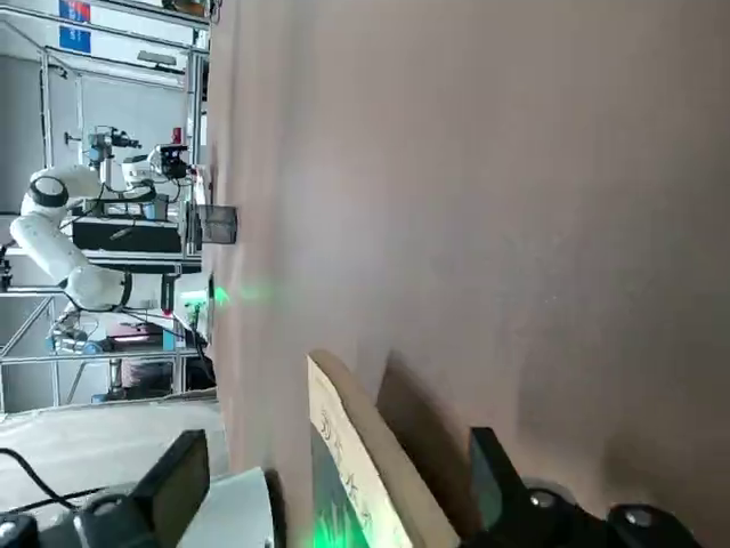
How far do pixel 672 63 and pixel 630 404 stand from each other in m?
0.090

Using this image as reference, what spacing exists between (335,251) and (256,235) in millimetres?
369

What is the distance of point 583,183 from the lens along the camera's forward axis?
135 mm

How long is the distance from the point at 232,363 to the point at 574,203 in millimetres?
885

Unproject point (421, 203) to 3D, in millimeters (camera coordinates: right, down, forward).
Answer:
(28, -37, 226)

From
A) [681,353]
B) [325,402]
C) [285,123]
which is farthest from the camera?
[285,123]

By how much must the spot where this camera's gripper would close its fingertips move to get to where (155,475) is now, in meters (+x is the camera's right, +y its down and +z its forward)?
(-0.044, -0.005, -0.046)

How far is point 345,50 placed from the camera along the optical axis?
1.105ft

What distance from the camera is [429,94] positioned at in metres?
0.221

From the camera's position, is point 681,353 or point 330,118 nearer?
point 681,353

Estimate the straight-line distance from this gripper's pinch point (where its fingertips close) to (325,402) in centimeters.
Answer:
9.3

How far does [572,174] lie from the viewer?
14.0 centimetres

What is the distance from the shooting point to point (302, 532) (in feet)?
1.337

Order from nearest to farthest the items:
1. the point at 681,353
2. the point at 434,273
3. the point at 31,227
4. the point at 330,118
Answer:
the point at 681,353
the point at 434,273
the point at 330,118
the point at 31,227

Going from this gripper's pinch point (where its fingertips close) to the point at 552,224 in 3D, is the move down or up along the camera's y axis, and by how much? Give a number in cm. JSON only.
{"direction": "up", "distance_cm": 7.2}

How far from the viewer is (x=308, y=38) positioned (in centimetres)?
43.5

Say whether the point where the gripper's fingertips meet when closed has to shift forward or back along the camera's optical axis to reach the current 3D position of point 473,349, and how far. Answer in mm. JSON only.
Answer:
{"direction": "forward", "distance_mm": 28}

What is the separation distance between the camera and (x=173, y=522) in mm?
114

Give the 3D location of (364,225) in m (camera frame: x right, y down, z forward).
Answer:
(-0.001, -0.033, 0.294)

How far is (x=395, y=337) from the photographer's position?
0.250 meters

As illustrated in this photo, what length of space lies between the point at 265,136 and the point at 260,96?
0.285 ft

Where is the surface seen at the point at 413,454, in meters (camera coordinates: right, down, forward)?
(0.024, 0.093, 0.228)

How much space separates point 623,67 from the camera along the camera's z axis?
124 millimetres

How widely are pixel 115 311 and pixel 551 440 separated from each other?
1.429 meters

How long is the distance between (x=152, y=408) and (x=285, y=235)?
6.657ft

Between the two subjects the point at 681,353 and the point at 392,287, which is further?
the point at 392,287

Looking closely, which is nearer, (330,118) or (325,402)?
(325,402)
